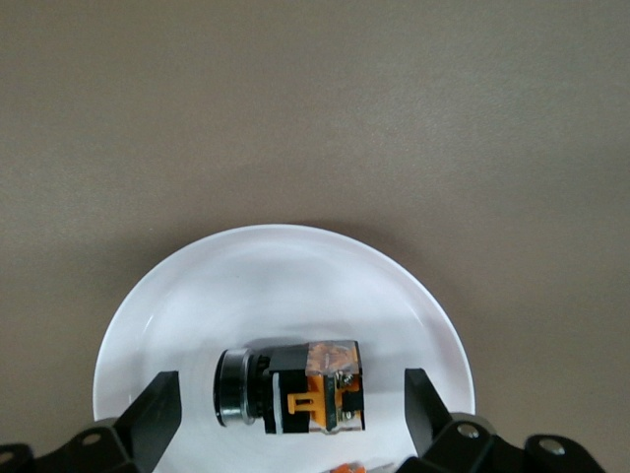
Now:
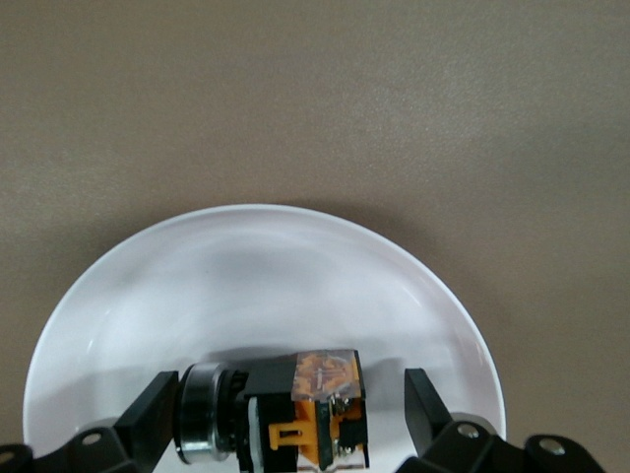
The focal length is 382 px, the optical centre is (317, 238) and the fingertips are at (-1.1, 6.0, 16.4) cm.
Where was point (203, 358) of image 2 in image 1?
[234, 345]
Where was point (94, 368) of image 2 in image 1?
[146, 351]
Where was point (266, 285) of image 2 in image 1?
[284, 287]
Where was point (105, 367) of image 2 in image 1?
[155, 350]
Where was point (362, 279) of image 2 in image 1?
[362, 283]
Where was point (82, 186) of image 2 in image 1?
[139, 207]
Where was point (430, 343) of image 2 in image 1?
[416, 336]
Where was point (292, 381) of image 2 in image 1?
[306, 362]
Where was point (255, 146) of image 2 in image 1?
[277, 177]
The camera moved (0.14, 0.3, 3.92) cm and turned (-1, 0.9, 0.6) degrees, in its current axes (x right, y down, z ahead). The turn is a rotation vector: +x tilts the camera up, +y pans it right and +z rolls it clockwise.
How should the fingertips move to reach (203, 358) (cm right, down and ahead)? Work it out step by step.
Same point in image 1: (234, 345)
Lens distortion: small
Corrected for the turn = (234, 345) rotated by (1, -0.9, -0.6) degrees = (229, 339)
Disparity in x = 229 - 203 = 26 px
Pixels from centre = 229 - 317 = -88 px
Depth = (focal length * move right - pixels from centre * move ahead) / disparity = (382 * 0.14 - (-88) * 3.92) / 26 = (53.48 - (-344.96)) / 26 = 398.44 / 26 = 15.3 cm
Right of the camera = (x - centre x) * depth / focal length = (203 - 317) * 15.3 / 382 = -4.6 cm
Down from the camera = (y - centre y) * depth / focal length = (358 - 238) * 15.3 / 382 = 4.8 cm
From the fingertips = (right, down, depth) - fingertips = (-4.6, 4.8, 15.3) - (-1.1, 6.0, 16.4) = (-3.5, -1.2, -1.1) cm
Between the fingers? maybe
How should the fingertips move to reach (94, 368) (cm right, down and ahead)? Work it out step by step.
Same point in image 1: (146, 351)
Lens distortion: small
Corrected for the turn = (146, 351) rotated by (1, -0.9, -0.6) degrees = (141, 346)
Disparity in x = 141 - 94 = 47 px
Pixels from centre = 141 - 317 = -176 px
Depth = (focal length * move right - pixels from centre * move ahead) / disparity = (382 * 0.14 - (-176) * 3.92) / 47 = (53.48 - (-689.92)) / 47 = 743.4 / 47 = 15.8 cm
Right of the camera = (x - centre x) * depth / focal length = (94 - 317) * 15.8 / 382 = -9.2 cm
Down from the camera = (y - centre y) * depth / focal length = (368 - 238) * 15.8 / 382 = 5.4 cm
From the fingertips = (right, down, depth) - fingertips = (-9.2, 5.4, 15.8) - (-1.1, 6.0, 16.4) = (-8.1, -0.6, -0.6) cm
Between the fingers? no
